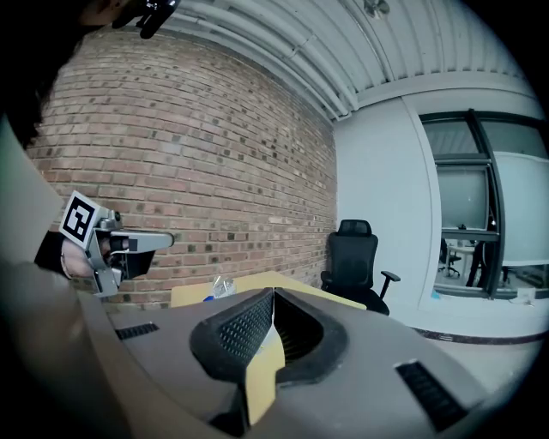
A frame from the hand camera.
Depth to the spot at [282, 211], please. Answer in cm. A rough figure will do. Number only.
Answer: 93
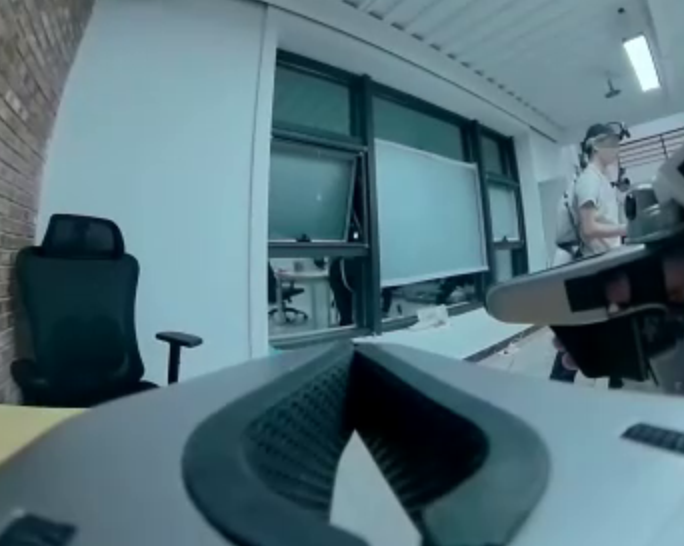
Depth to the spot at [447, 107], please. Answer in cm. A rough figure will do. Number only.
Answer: 297
